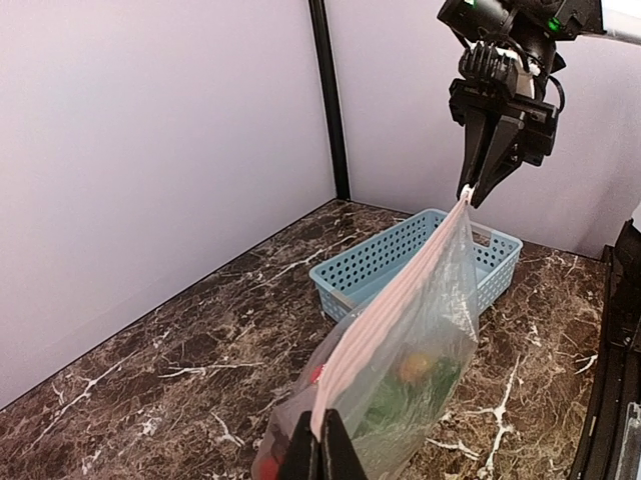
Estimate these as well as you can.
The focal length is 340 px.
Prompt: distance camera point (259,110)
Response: 29.2 in

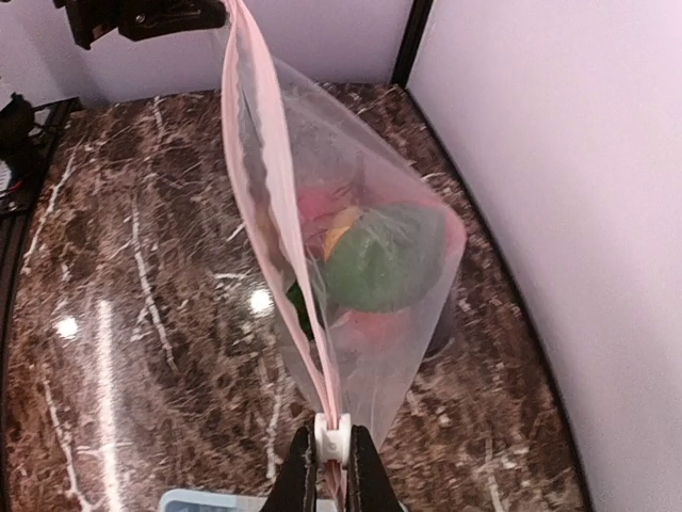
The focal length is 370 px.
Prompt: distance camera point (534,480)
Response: 13.8 in

